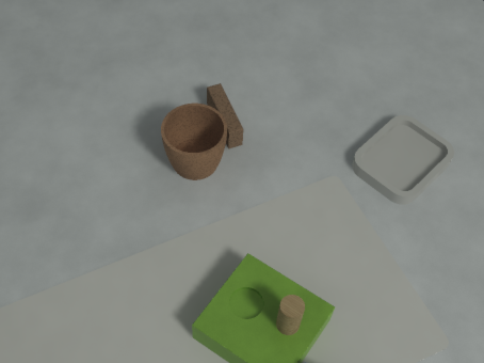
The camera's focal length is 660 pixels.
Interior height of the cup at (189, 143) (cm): 5
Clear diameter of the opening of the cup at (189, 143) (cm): 6
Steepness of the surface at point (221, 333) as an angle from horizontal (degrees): 0
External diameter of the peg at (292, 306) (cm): 2
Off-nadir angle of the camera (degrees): 34
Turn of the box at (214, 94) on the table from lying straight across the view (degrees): 68
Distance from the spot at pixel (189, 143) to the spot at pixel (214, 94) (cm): 6
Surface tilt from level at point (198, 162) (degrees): 85
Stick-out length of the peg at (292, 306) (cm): 4
